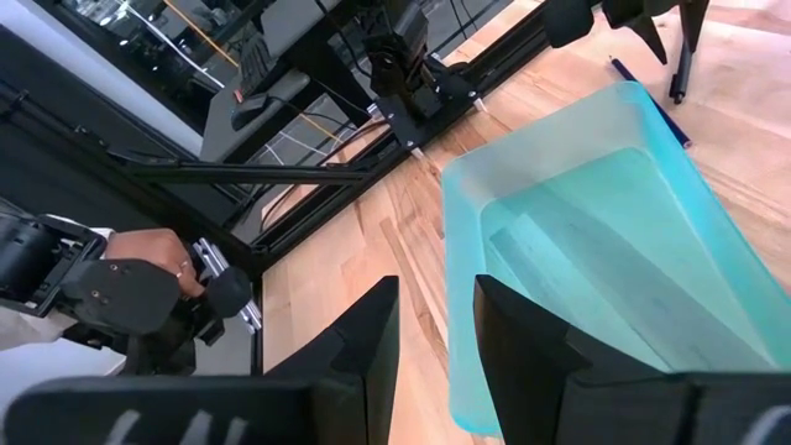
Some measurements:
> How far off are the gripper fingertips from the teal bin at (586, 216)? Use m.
0.297
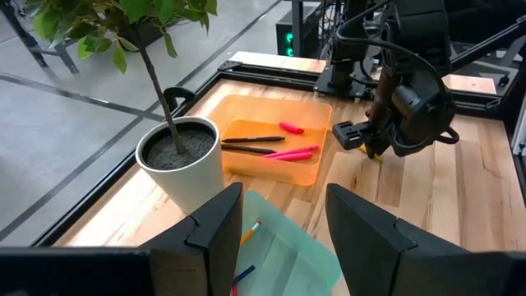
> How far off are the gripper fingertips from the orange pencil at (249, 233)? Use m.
0.353
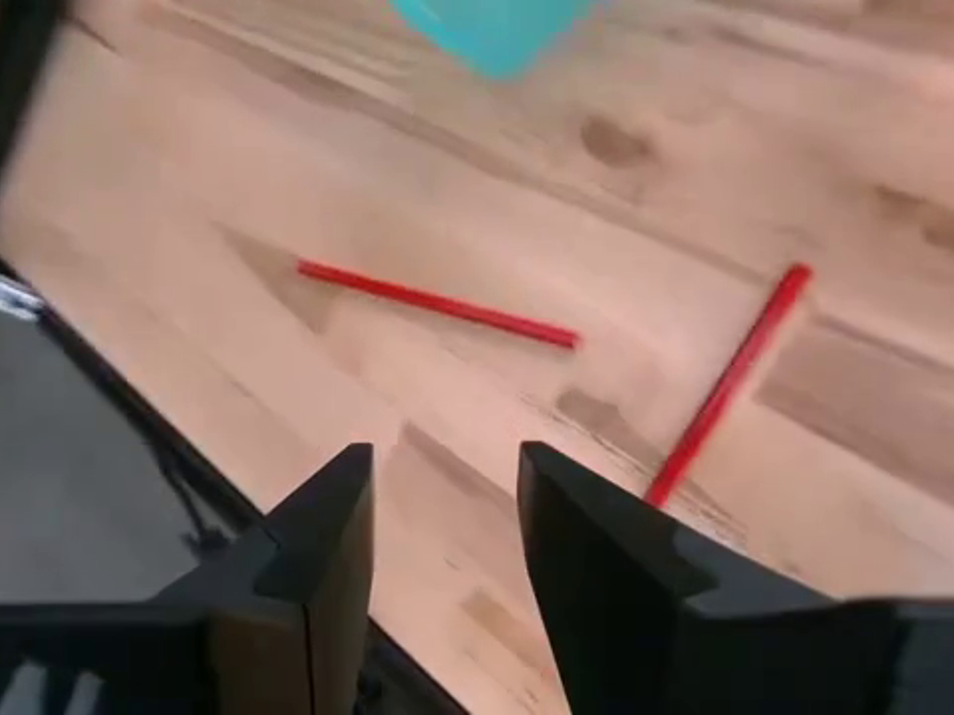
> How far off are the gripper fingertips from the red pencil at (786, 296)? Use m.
0.196
